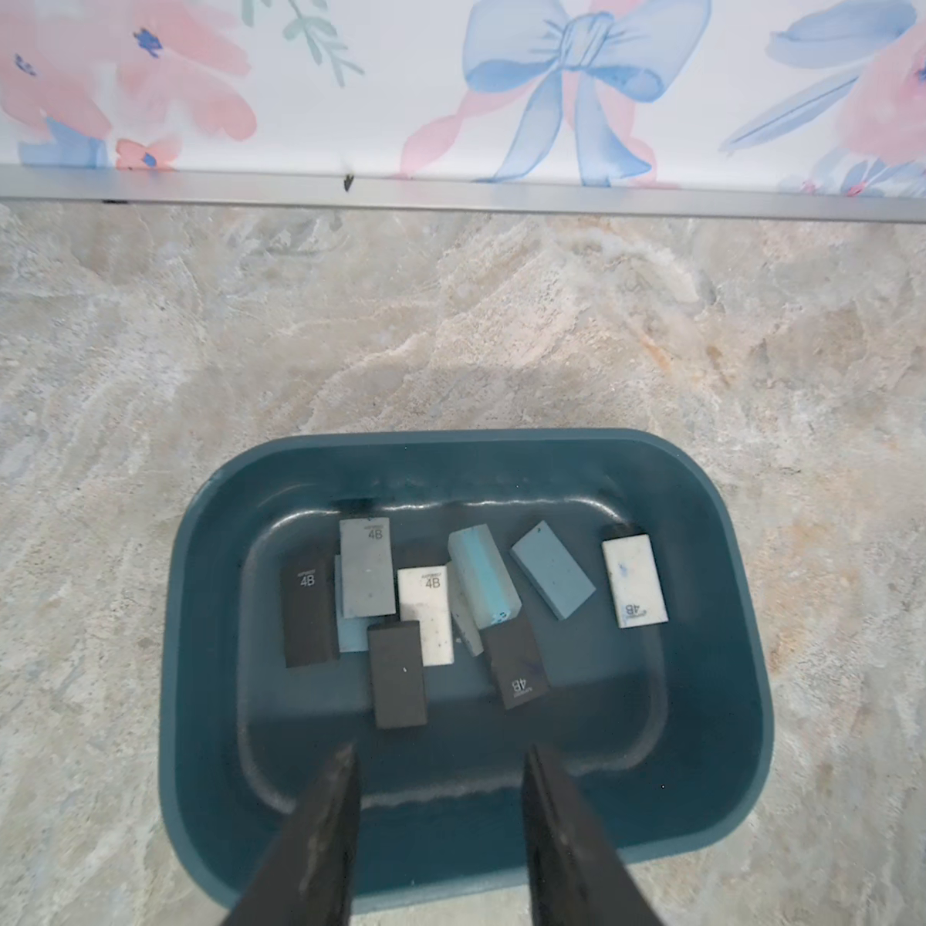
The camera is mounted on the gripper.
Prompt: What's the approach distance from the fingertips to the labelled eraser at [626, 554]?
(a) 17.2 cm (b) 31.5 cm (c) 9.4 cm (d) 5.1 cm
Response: a

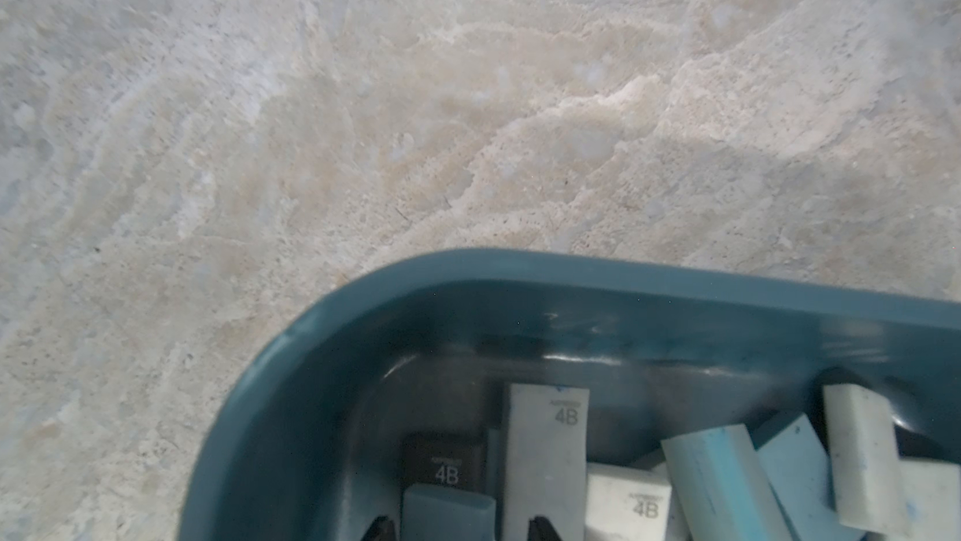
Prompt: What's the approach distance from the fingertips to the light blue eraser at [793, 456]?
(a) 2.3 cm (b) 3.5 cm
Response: b

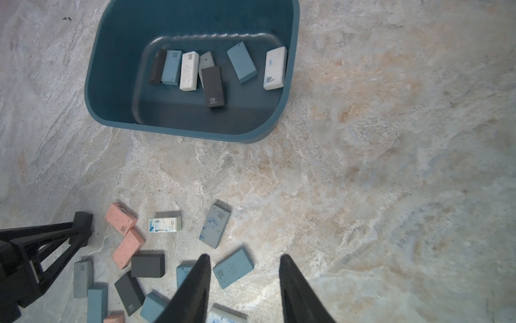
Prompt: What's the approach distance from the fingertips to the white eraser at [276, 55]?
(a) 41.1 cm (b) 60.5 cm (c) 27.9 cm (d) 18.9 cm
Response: d

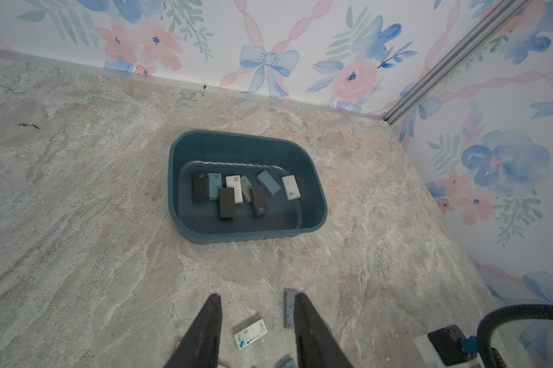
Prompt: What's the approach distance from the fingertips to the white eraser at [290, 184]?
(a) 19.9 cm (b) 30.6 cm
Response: b

